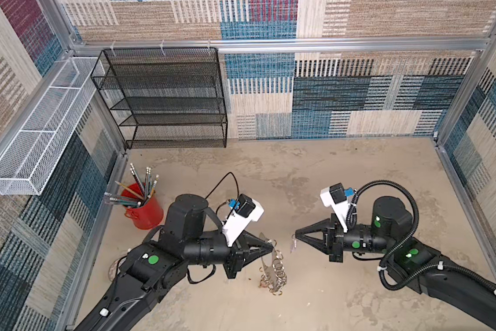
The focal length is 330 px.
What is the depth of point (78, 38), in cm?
94.0
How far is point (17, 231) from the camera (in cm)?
75.2
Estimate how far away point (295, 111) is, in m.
1.182
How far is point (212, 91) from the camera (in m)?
1.104
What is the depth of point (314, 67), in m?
1.046
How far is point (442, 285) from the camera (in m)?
0.551
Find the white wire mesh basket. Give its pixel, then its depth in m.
(22, 167), 0.713 m
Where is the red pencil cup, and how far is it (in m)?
(145, 213), 0.938 m
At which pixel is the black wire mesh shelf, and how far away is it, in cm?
(174, 97), 111.5 cm
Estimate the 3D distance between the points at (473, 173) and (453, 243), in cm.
27.0
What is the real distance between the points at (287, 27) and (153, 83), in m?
0.464
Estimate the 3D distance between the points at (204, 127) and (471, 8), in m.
0.886
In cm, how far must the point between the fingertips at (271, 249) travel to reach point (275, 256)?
1.7
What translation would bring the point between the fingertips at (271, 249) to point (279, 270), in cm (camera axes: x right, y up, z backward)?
1.6, -4.3, 0.2
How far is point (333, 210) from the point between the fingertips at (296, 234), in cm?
10.7
